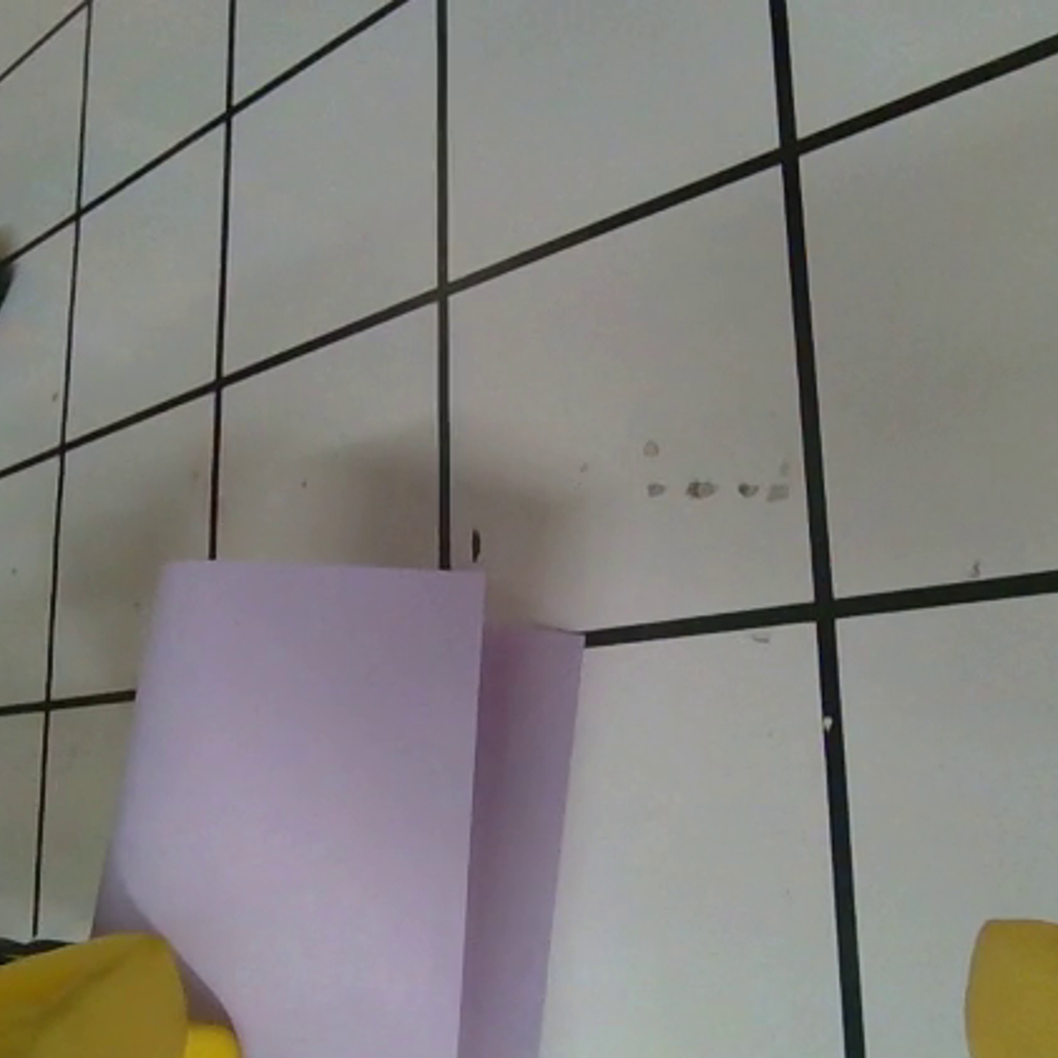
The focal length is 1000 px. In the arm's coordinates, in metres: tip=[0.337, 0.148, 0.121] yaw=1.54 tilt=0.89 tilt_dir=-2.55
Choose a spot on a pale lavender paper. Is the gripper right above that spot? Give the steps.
Pale lavender paper: pixel (292, 818)
Going straight down, the gripper lands at: (922, 905)
Error right in the picture ≈ -0.114 m
Error up in the picture ≈ 0.019 m
Picture right, in the arm's axes = (cos(yaw), sin(yaw)) = (cos(1.54), sin(1.54)) = (0.031, 1.000)
Picture up, in the arm's axes = (-sin(yaw), cos(yaw)) = (-1.000, 0.031)
Move = error right * picture right + error up * picture up = -0.114 * (0.031, 1.000) + 0.019 * (-1.000, 0.031) = (-0.023, -0.113) m
Goal = tip + move = (0.337, 0.148) + (-0.023, -0.113) = (0.314, 0.035) m
Distance to move = sqrt((-0.023)^2 + (-0.113)^2) = 0.115 m
Lined up (within 0.02 m)? 0.115 >= 0.02, so no
